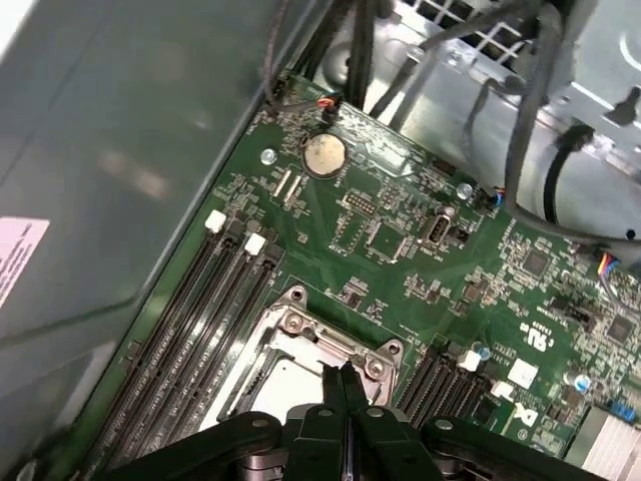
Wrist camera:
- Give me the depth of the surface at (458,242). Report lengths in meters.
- Its depth is about 0.203 meters.
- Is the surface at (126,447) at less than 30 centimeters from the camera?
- Yes
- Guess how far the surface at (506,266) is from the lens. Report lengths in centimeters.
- Roughly 20.6 centimeters from the viewpoint.
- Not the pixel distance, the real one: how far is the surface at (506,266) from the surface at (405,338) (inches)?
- Just about 2.6 inches.
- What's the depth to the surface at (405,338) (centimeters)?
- Somewhere near 20.2 centimeters.
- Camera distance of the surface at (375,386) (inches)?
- 7.6 inches.
